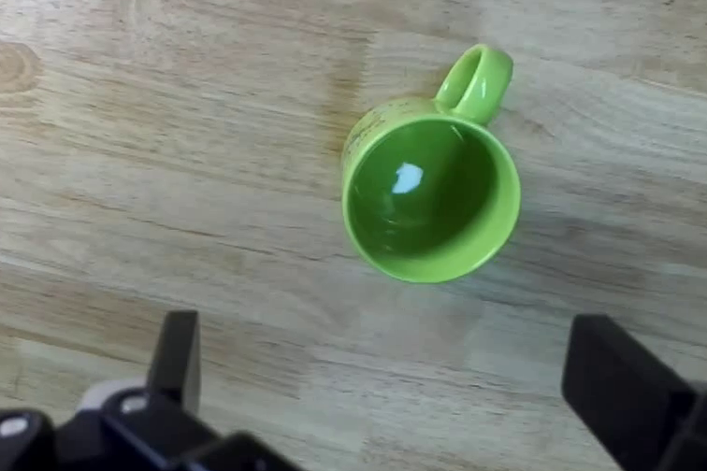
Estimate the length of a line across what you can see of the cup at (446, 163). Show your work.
Actual span ≈ 8.2 cm
Opposite edges: (342, 170), (512, 160)
Span in the image = √((512 − 342)² + (170 − 160)²) = 170 px
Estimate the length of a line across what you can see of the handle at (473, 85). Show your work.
Actual span ≈ 3.7 cm
Opposite edges: (460, 117), (490, 46)
Span in the image = √((490 − 460)² + (117 − 46)²) = 77 px
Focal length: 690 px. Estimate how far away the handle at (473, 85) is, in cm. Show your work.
Depth = focal length × actual span ÷ span in the image = 690 × 3.7 ÷ 77 = 33.2 cm
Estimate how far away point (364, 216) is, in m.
0.40
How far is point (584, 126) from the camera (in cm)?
40.9
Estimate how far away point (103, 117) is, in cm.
43.5
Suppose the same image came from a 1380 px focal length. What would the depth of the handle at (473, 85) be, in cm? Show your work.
Depth = focal length × actual span ÷ span in the image = 1380 × 3.7 ÷ 77 = 66.3 cm
